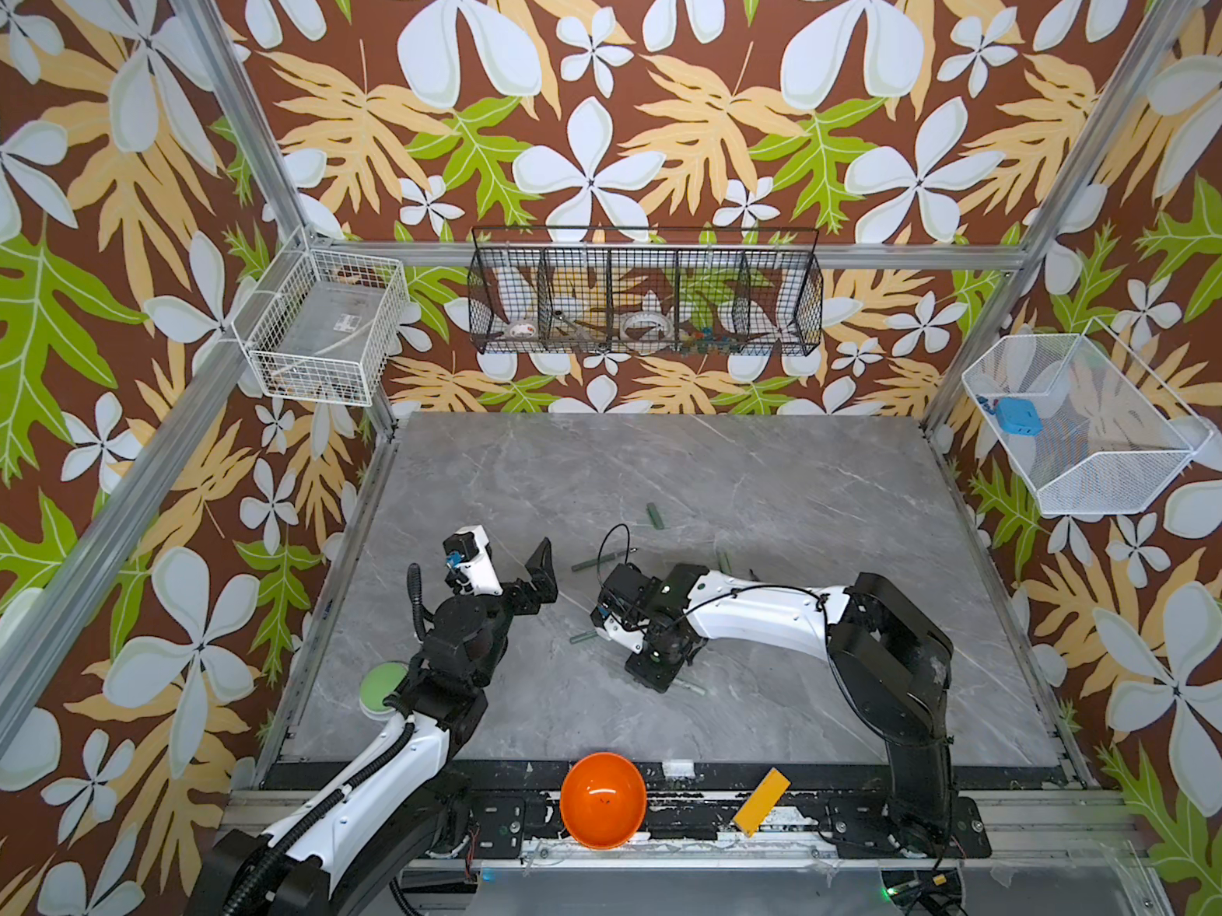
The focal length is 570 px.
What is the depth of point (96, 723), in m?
0.57
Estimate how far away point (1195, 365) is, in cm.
67.2
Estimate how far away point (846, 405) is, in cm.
124.0
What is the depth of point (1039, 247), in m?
0.92
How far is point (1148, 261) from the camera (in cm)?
74.1
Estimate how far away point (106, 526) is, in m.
0.57
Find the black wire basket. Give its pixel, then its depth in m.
(544, 291), 0.985 m
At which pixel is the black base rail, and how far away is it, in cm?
(512, 810), 76.5 cm
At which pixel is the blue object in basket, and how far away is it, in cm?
(1017, 414), 87.2 cm
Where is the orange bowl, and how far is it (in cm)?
(603, 797), 77.2 cm
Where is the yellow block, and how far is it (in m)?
(770, 793), 0.774 m
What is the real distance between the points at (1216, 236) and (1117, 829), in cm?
76.1
